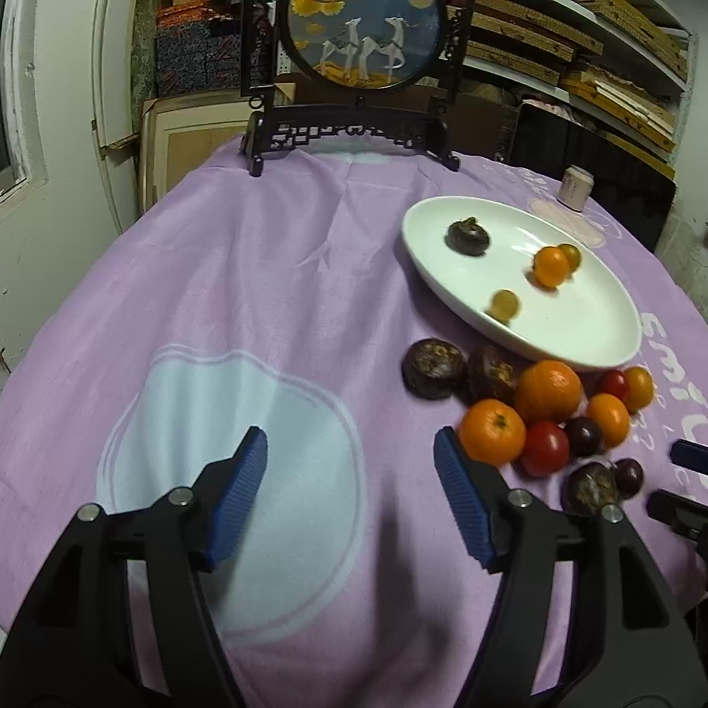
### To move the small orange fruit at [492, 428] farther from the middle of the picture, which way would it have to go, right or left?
right

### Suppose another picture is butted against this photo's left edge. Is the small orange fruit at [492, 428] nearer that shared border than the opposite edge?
no

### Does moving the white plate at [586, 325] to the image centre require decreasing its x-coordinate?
yes

